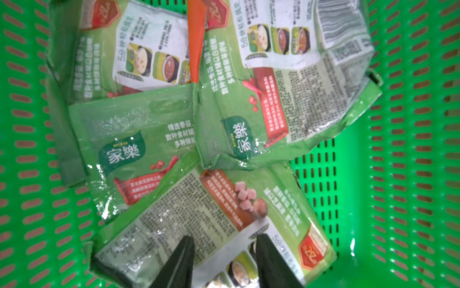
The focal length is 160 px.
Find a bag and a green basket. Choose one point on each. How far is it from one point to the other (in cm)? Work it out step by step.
Bag: at (194, 206), depth: about 10.6 cm
Green basket: at (379, 177), depth: about 12.3 cm
Difference across the image: about 14.0 cm
Depth difference = 12.3 - 10.6 = 1.7 cm
Total distance = sqrt(difference across the image^2 + depth difference^2) = sqrt(14.0^2 + 1.7^2) = 14.1 cm
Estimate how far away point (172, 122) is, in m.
0.109
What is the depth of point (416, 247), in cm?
10.8
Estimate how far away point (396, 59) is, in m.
0.112
